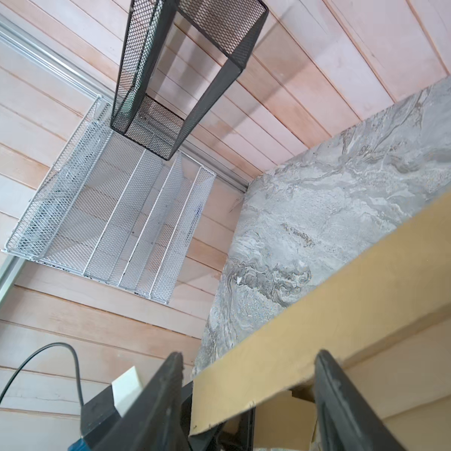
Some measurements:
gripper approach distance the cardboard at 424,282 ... 1.3 in
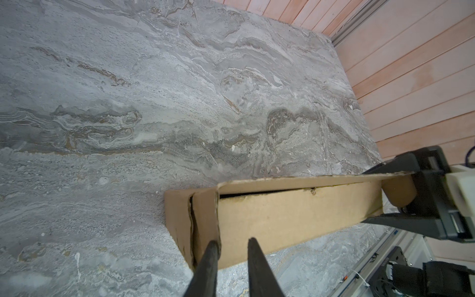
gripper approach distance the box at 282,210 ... 1.8 in
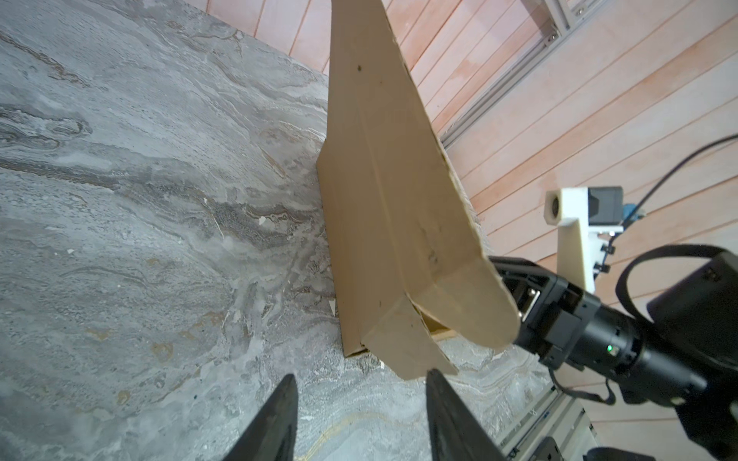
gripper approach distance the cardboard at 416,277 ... 1.4 in
